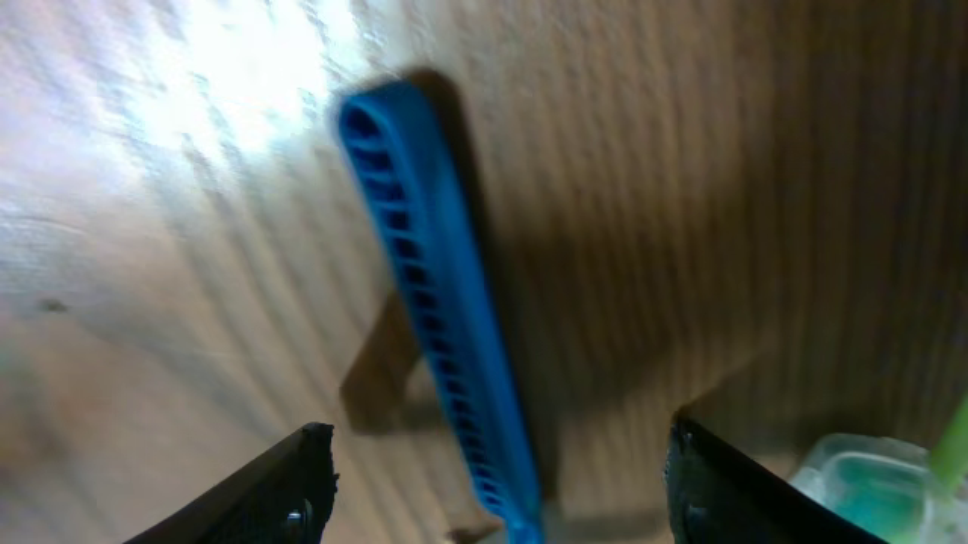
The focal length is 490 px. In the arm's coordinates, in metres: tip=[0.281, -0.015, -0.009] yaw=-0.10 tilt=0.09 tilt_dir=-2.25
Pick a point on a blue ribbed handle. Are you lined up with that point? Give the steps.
Blue ribbed handle: pixel (390, 135)
Going straight down, the gripper lands at: (481, 446)
Error right in the image ~ -0.011 m
Error up in the image ~ 0.061 m
Image right, in the arm's axes = (cos(yaw), sin(yaw)) = (cos(-0.10), sin(-0.10)) = (0.995, -0.100)
Image up, in the arm's axes = (-sin(yaw), cos(yaw)) = (0.100, 0.995)
Move = error right * image right + error up * image up = -0.011 * (0.995, -0.100) + 0.061 * (0.100, 0.995) = (-0.005, 0.062) m
Goal = tip + move = (0.281, -0.015) + (-0.005, 0.062) = (0.276, 0.047) m
Distance to move = sqrt((-0.005)**2 + 0.062**2) = 0.062 m
Lined up (within 0.02 m)? 0.062 >= 0.02, so no
